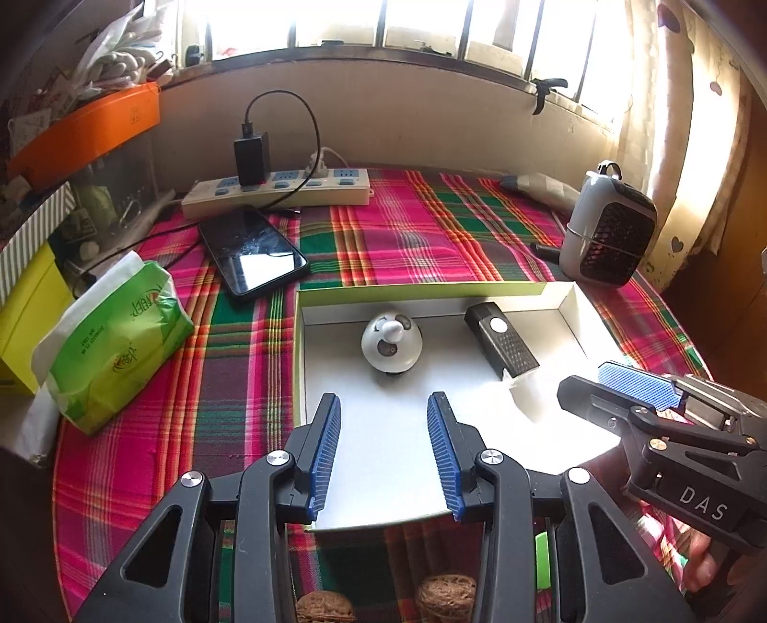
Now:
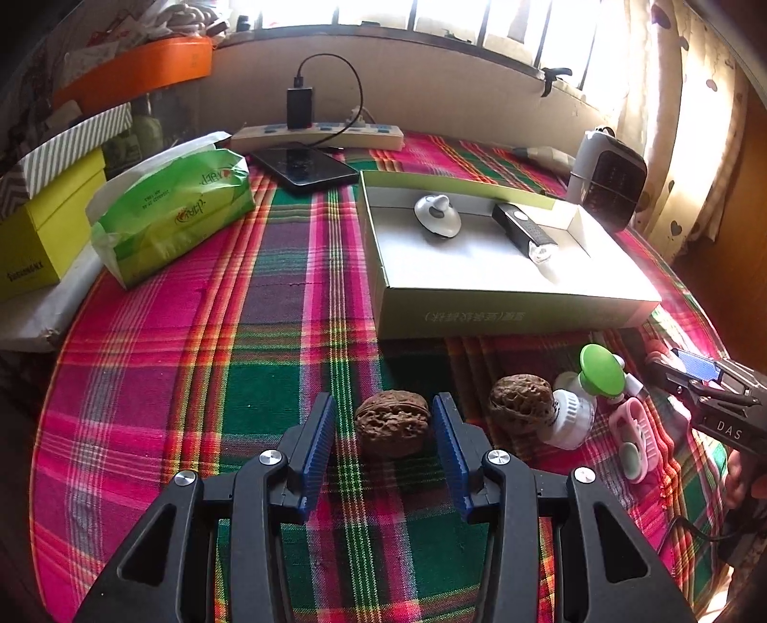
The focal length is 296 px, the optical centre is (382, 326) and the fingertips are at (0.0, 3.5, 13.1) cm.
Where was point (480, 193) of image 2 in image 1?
[450, 293]
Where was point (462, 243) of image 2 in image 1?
[423, 373]
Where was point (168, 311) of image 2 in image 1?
[130, 475]
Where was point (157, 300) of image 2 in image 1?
[118, 457]
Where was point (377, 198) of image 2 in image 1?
[321, 316]
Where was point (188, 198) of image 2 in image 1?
[120, 343]
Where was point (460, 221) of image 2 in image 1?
[422, 341]
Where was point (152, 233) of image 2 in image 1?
[95, 391]
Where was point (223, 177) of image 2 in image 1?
[152, 302]
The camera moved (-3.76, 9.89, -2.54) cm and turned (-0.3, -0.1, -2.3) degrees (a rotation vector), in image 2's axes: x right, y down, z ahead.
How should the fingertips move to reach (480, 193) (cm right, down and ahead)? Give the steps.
Same point in image 1: (450, 293)
Lens distortion: too large to triangulate
Depth ≈ 24.0 cm
Right of the camera ≈ 8.9 cm
Down from the camera ≈ -12.1 cm
Offset = (right, down, depth) − fingertips = (8.9, -12.1, 24.0) − (0.0, 3.5, 13.1) = (8.9, -15.6, 10.9) cm
Would the fingertips close on that exact spot? no
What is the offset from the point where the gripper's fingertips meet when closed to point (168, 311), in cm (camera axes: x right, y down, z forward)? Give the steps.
Same point in image 1: (130, 475)
Lens distortion: too large to triangulate
Depth ≈ 14.8 cm
Right of the camera ≈ -13.2 cm
Down from the camera ≈ -0.9 cm
Offset = (right, down, depth) − fingertips = (-13.2, -0.9, 14.8) − (0.0, 3.5, 13.1) = (-13.2, -4.4, 1.7) cm
Would the fingertips close on that exact spot? no
